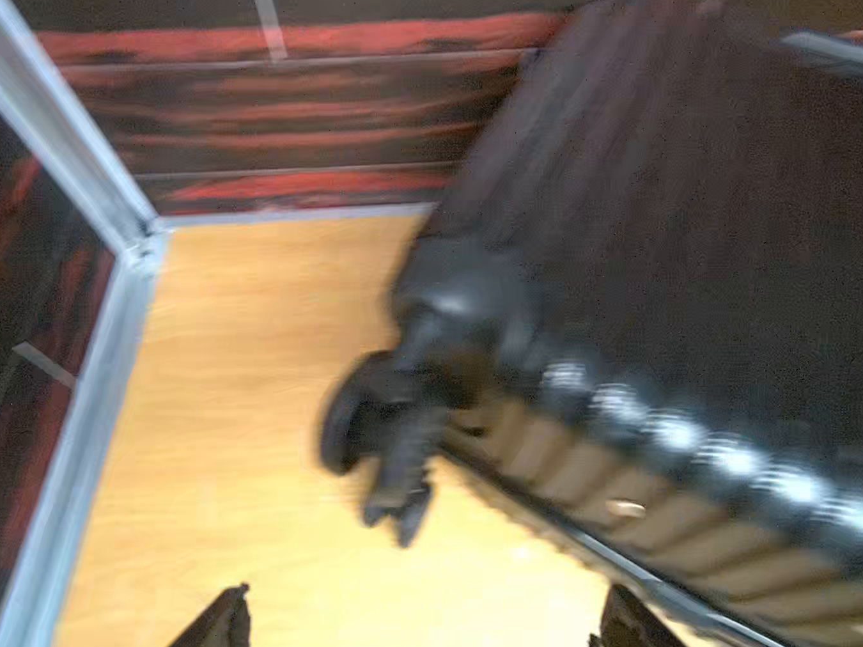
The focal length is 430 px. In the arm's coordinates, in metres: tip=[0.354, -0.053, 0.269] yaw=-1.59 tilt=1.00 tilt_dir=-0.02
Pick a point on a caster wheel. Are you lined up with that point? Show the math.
Caster wheel: pixel (347, 415)
Where the gripper would land, going straight down: (405, 620)
Error right in the image ≈ -0.027 m
Error up in the image ≈ 0.075 m
Image right, in the arm's axes = (cos(yaw), sin(yaw)) = (cos(-1.59), sin(-1.59)) = (-0.019, -1.000)
Image up, in the arm's axes = (-sin(yaw), cos(yaw)) = (1.000, -0.019)
Move = error right * image right + error up * image up = -0.027 * (-0.019, -1.000) + 0.075 * (1.000, -0.019) = (0.076, 0.026) m
Goal = tip + move = (0.354, -0.053) + (0.076, 0.026) = (0.430, -0.027) m
Length of the move = sqrt(0.076^2 + 0.026^2) = 0.080 m
Lined up (within 0.02 m)? 0.080 >= 0.02, so no
